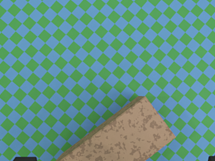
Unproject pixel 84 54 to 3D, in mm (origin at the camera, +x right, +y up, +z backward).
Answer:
(-19, 21, -172)

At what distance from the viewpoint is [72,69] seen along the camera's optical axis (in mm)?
172

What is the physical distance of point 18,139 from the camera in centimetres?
16.9

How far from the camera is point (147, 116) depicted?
130 millimetres

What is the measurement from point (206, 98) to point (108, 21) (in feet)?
0.33

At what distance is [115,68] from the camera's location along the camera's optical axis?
17.1 centimetres

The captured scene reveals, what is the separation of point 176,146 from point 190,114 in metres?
0.03

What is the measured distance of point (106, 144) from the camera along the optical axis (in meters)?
0.13

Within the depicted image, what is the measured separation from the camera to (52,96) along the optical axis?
0.560 ft

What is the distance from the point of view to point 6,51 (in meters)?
0.17

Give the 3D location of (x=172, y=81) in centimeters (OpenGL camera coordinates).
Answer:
(5.3, -0.1, -16.9)

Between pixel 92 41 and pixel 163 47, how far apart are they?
58 millimetres

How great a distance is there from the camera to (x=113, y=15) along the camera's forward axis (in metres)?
0.17

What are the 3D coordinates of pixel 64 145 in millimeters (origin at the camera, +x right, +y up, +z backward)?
(-34, -51, -168)

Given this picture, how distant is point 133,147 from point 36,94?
0.09 m

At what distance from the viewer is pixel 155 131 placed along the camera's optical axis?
12.9 cm
